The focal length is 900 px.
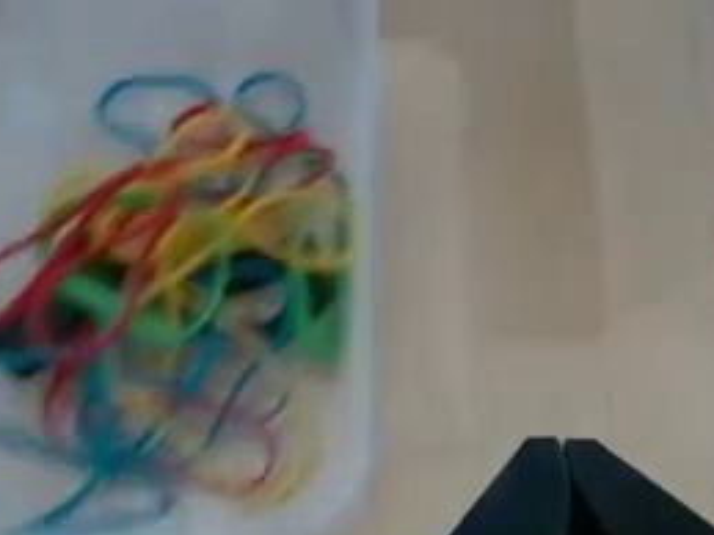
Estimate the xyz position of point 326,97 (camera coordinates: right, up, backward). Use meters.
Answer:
(-0.011, 0.065, -0.353)

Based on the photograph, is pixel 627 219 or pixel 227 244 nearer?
pixel 227 244

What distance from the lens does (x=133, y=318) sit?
28.4 centimetres

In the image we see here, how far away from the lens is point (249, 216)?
0.981 feet

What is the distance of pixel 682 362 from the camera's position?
294 mm

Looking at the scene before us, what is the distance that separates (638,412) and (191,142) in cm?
18.4

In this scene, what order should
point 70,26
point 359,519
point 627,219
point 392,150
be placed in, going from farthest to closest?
point 70,26
point 392,150
point 627,219
point 359,519

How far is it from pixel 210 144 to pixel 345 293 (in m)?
0.075

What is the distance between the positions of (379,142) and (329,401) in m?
0.104

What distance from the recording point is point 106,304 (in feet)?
0.928

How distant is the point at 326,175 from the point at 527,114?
0.283 feet

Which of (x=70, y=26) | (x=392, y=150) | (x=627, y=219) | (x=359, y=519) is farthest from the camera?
(x=70, y=26)

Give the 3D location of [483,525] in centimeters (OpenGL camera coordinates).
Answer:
(1.1, -2.3, -7.8)

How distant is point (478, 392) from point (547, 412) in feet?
0.078

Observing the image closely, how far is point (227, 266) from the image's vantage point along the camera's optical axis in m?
0.290

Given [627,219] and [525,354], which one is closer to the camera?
[525,354]

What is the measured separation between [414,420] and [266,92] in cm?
14.3

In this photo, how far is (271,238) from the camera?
0.963 feet

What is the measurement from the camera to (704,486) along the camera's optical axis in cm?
27.5

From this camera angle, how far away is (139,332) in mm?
285

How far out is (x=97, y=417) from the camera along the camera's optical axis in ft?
0.953

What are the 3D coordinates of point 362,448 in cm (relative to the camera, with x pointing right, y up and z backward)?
(0.2, -5.9, -29.0)
